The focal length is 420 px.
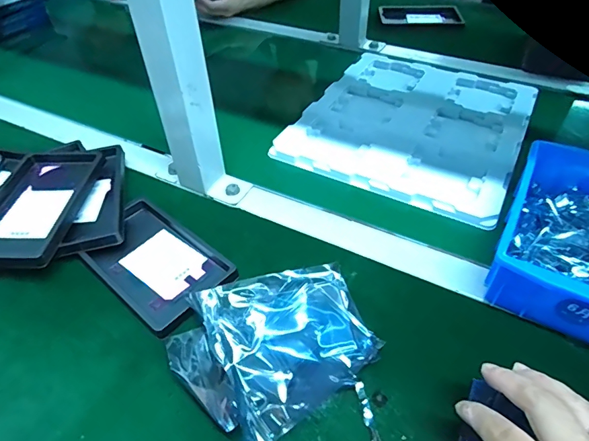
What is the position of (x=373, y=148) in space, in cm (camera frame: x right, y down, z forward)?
(10.0, -9.1, 52.8)

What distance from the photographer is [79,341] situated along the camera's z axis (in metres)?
0.353

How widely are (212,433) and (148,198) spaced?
0.269 meters

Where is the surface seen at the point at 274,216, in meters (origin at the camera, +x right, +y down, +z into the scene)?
(-0.022, -0.004, 0.460)

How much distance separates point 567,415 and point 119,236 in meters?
0.379

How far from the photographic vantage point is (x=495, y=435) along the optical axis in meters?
0.223

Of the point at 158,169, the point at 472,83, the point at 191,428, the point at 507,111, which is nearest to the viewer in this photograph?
the point at 191,428

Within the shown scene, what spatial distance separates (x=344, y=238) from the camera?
43.6 cm

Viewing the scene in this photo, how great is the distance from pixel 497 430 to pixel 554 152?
1.104ft

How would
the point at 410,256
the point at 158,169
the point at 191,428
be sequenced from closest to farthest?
the point at 191,428 → the point at 410,256 → the point at 158,169

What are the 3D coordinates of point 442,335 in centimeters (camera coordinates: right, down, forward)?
(12.5, 9.8, 35.2)

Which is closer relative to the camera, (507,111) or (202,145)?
(202,145)

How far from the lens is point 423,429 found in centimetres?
29.7

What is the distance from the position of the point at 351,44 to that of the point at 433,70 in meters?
0.175

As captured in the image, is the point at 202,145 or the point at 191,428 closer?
the point at 191,428

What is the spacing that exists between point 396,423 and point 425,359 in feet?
0.197

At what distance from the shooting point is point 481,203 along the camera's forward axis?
1.481ft

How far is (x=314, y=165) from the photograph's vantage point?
1.673 feet

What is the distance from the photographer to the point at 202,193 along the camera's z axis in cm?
48.1

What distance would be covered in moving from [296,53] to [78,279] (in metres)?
1.133

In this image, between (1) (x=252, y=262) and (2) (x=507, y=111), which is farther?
(2) (x=507, y=111)

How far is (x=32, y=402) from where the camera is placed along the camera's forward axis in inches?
12.41

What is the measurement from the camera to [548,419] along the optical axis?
0.218 m
